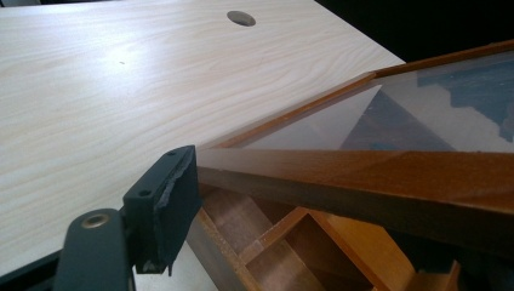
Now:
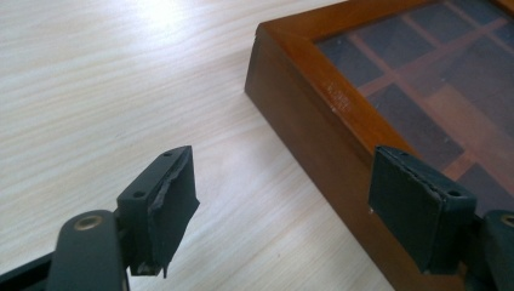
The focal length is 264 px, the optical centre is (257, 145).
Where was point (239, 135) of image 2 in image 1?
hidden
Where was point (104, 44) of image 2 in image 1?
[28, 159]
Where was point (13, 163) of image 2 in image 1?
out of view
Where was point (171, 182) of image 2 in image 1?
on the gripper
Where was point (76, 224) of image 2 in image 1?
on the gripper
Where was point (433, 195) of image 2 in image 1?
on the gripper
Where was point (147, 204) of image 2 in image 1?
on the gripper
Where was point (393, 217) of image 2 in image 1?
on the gripper
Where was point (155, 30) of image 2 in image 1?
[88, 138]
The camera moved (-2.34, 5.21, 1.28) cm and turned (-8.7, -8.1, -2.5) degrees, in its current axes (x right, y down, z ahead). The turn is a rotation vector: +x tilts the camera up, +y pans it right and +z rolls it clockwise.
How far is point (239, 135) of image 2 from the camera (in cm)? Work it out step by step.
Match in image 1: hidden, so can't triangulate
Estimated depth ~ 18.9 cm
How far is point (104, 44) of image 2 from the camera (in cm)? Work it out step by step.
Match in image 1: (28, 159)
Lens distortion: small
Corrected for the turn = (28, 159) rotated by (8.7, 8.1, 2.5) degrees = (86, 111)
Disparity in y = 111 - 44 = 67 px
Pixels from centre = 111 - 145 = -34 px
Depth = (focal length * move down - pixels from centre * move ahead) / disparity = (264 * 5.21 - (-34) * 1.28) / 67 = (1375.44 - (-43.52)) / 67 = 1418.96 / 67 = 21.2 cm
